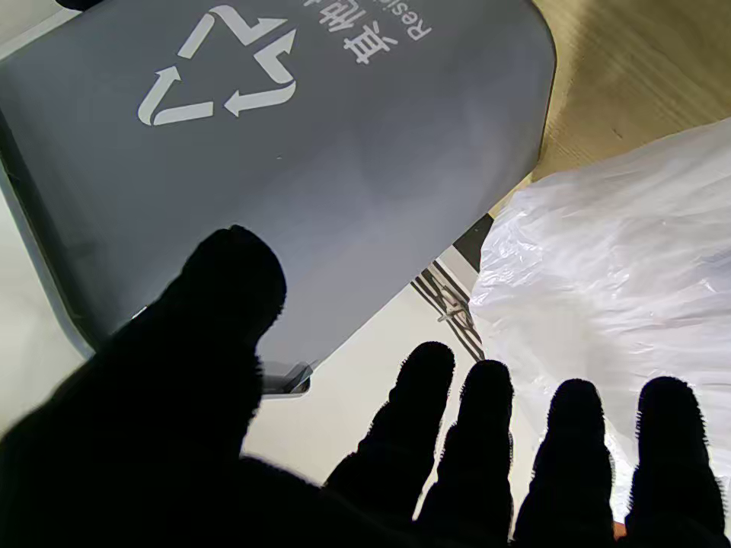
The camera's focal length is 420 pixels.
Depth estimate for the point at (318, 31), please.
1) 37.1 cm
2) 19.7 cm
2) 19.7 cm
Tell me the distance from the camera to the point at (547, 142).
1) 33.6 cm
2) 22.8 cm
2) 22.8 cm
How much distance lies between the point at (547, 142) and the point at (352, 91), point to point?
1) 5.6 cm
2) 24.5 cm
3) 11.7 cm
3) 11.7 cm
